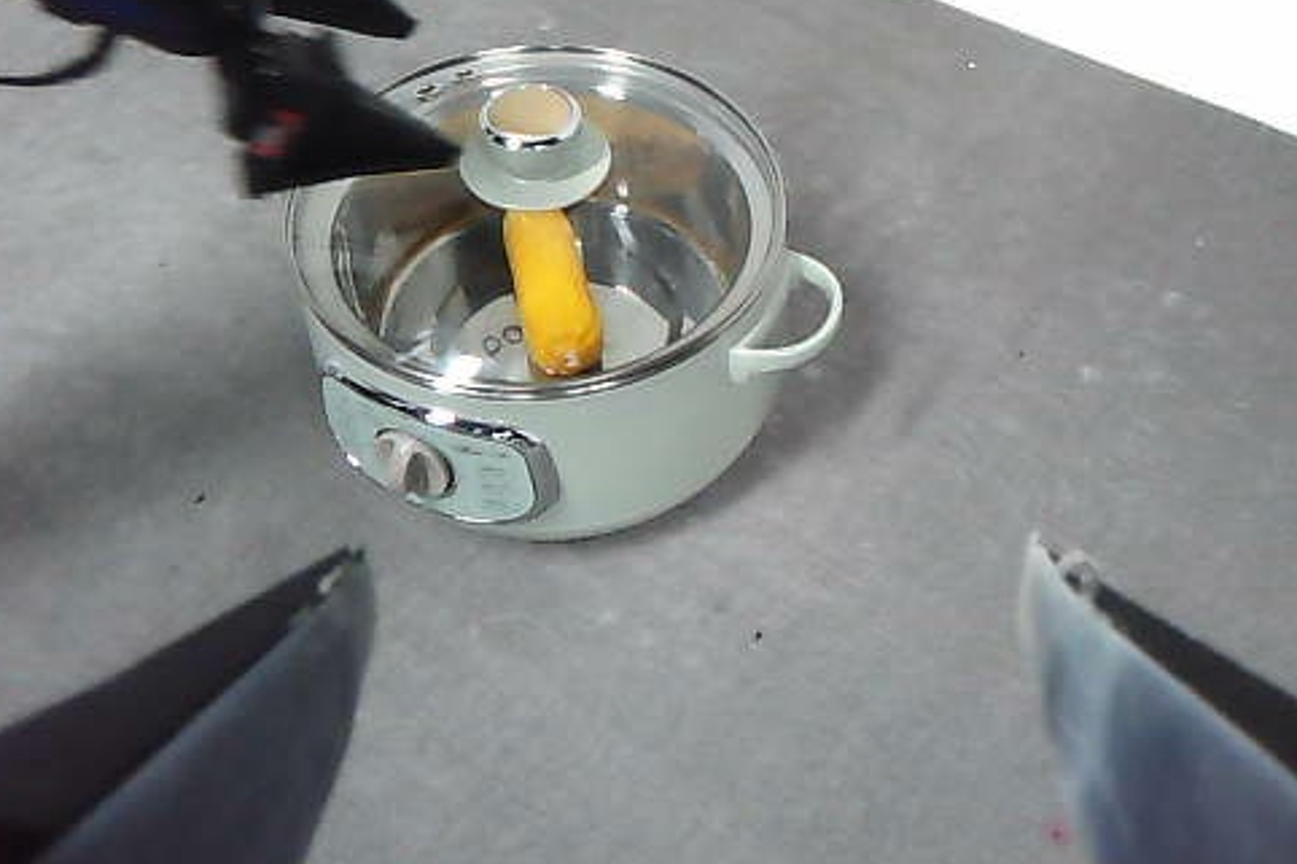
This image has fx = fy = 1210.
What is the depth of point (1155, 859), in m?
0.104
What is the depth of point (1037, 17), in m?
0.891
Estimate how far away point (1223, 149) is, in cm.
81.8
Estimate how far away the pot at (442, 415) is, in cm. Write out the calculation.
Physical span ≈ 24.2 cm
Edges: (326, 403), (779, 167)
Span in the image = √((779 - 326)² + (403 - 167)²) = 511 px
Depth = focal length × physical span / span in the image = 1210 × 24.2 / 511 = 57.3 cm
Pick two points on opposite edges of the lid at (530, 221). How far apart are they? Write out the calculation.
Physical span ≈ 23.3 cm
Edges: (290, 246), (780, 197)
Span in the image = √((780 - 290)² + (246 - 197)²) = 492 px
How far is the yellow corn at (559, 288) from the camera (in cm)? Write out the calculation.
Physical span ≈ 3.5 cm
Edges: (519, 297), (587, 283)
Span in the image = √((587 - 519)² + (297 - 283)²) = 69 px
Depth = focal length × physical span / span in the image = 1210 × 3.5 / 69 = 61.4 cm
